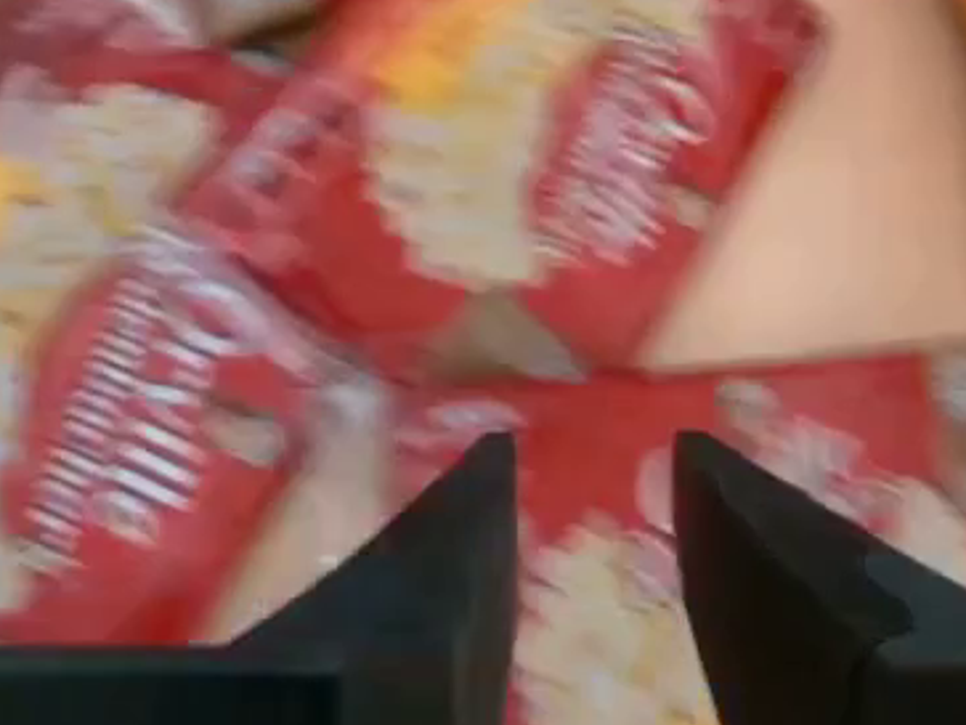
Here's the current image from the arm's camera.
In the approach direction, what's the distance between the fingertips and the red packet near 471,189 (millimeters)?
111mm

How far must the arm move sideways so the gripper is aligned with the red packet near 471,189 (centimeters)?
left by 2.4cm

